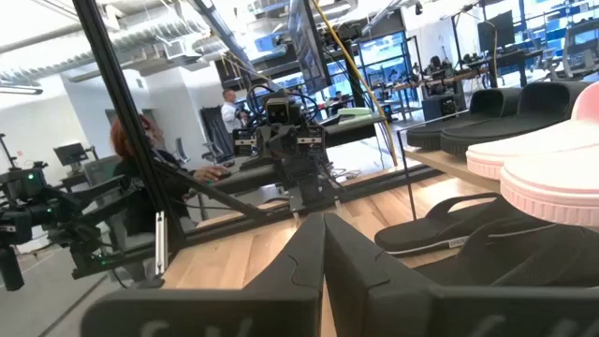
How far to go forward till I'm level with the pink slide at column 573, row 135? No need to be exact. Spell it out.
seventeen centimetres
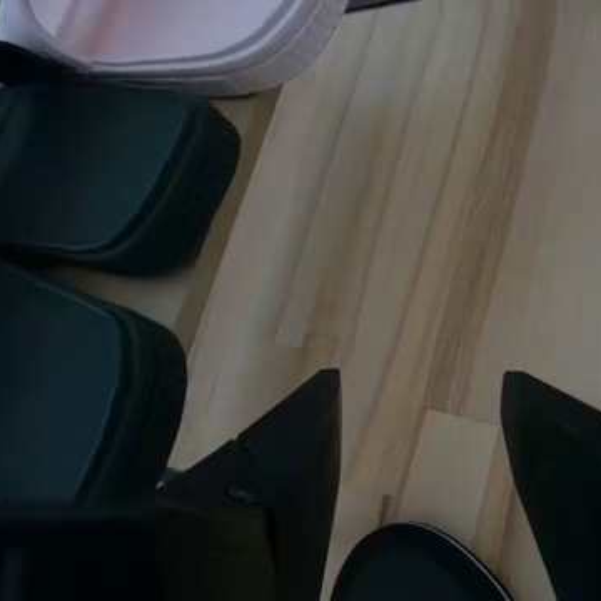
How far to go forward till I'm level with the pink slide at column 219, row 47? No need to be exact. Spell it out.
fifteen centimetres
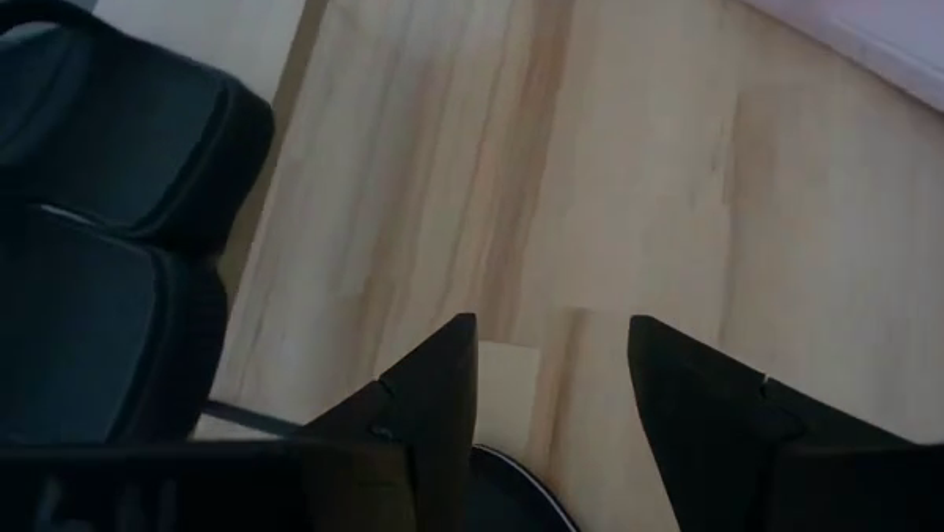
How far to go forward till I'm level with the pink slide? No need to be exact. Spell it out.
twenty centimetres
